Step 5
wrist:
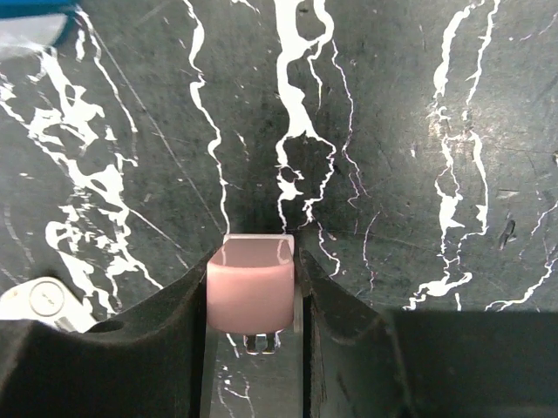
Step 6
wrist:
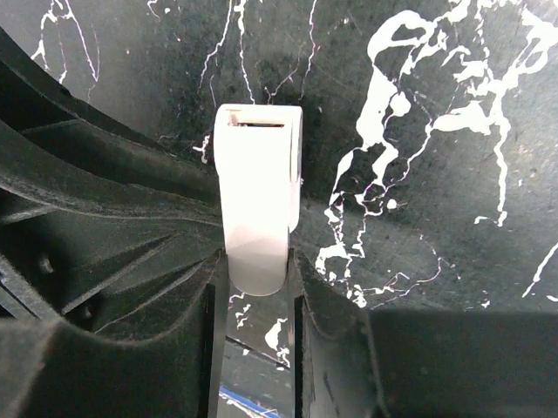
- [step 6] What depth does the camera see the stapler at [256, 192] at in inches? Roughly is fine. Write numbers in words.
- Five inches.
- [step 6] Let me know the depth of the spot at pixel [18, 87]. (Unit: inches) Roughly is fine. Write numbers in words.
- Four inches.
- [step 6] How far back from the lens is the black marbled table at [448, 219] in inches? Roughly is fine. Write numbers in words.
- Six inches.
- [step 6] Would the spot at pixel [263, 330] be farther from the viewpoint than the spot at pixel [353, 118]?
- Yes.
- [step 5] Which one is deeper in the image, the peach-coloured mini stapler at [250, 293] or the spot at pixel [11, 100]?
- The spot at pixel [11, 100].
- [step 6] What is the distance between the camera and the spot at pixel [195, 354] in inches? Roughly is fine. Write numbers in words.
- Three inches.
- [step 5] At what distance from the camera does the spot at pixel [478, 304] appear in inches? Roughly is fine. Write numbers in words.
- Seven inches.
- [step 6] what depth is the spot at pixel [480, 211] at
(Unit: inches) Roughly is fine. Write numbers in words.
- Six inches.
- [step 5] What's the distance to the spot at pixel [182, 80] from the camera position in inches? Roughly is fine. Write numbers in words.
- Six inches.
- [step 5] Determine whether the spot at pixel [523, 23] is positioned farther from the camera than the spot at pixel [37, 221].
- No.
